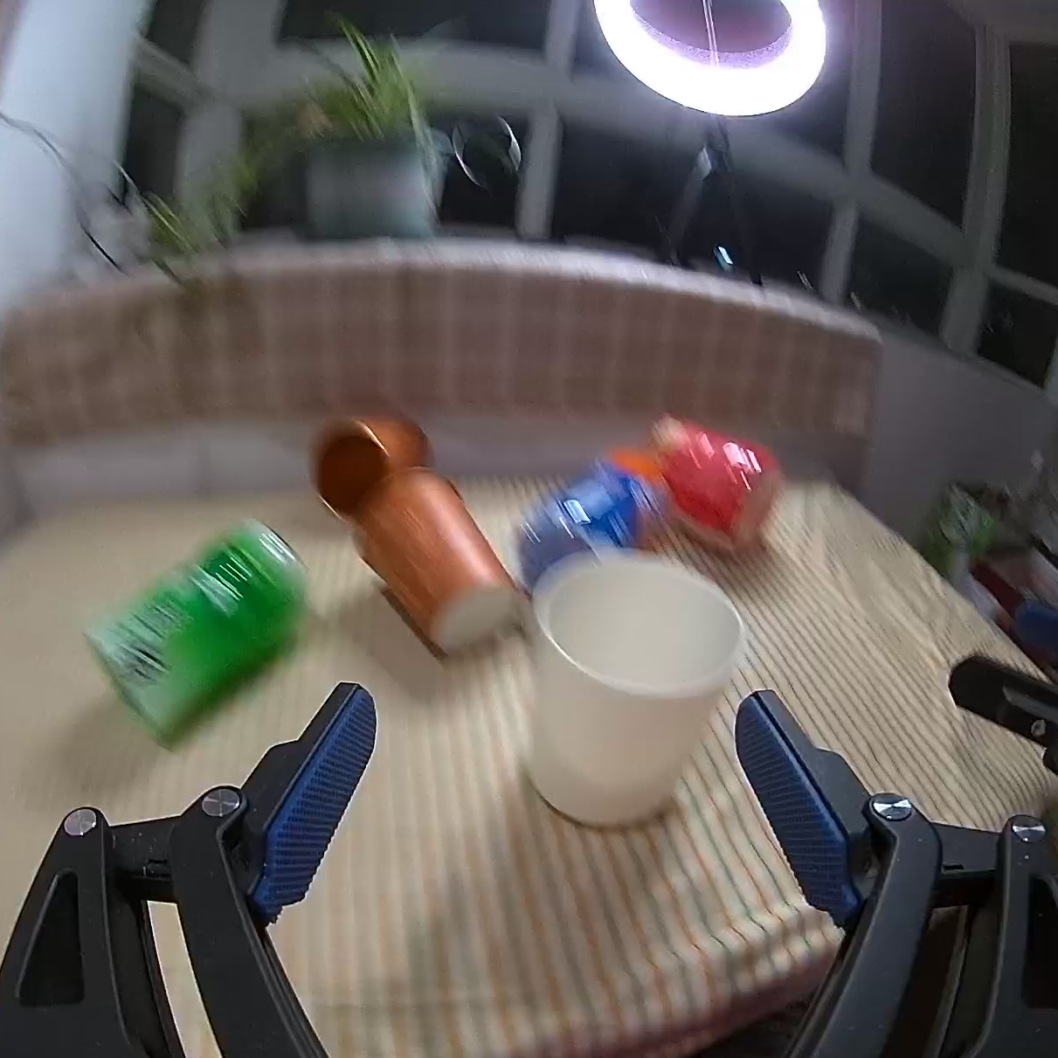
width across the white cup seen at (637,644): 6.2 centimetres
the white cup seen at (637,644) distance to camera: 22.3 centimetres
